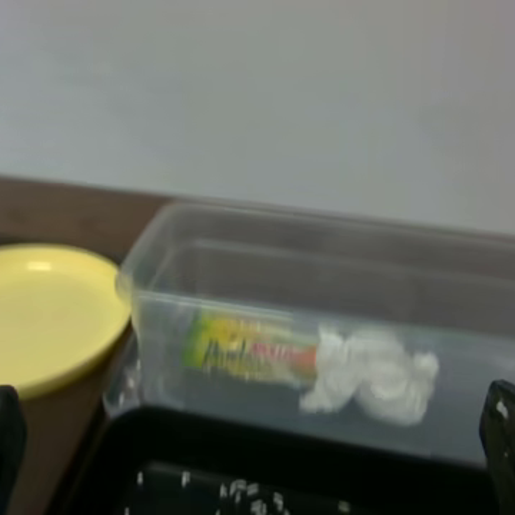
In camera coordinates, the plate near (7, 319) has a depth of 0.37 m.
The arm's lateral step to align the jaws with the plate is 0.19 m left.
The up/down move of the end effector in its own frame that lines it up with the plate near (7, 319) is 0.13 m down.
